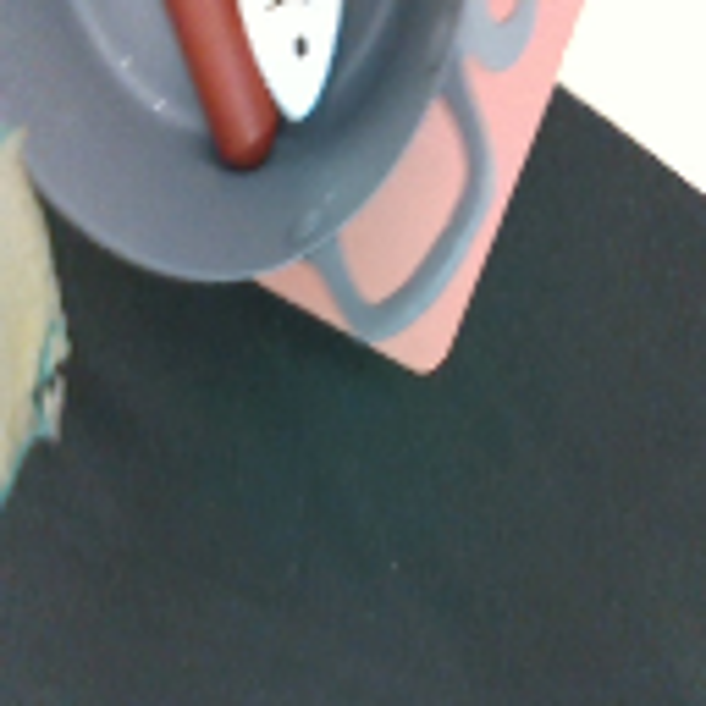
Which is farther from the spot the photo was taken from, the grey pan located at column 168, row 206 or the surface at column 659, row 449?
Probably the surface at column 659, row 449.

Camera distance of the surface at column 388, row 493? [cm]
Estimated at 27.9 cm.

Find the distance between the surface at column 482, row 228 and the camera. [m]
It's roughly 0.224 m from the lens.

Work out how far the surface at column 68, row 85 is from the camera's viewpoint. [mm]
Around 195 mm.

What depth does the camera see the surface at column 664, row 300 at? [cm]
Maybe 25.8 cm.

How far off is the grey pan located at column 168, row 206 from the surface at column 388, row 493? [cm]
Looks like 13.5 cm.

